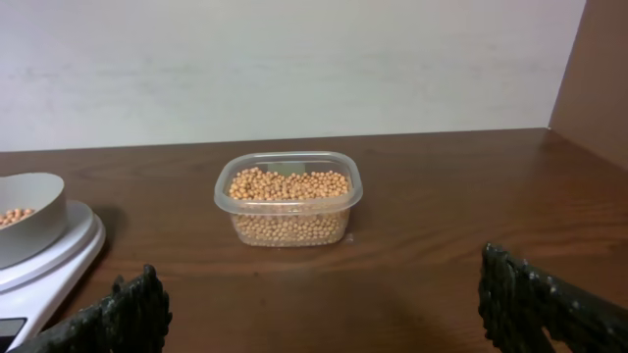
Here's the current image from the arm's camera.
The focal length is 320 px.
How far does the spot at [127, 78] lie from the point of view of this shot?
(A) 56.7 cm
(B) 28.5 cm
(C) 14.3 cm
(A) 56.7 cm
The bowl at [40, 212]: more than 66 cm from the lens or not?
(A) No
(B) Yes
(A) No
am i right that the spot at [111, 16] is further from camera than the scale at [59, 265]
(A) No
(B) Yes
(B) Yes
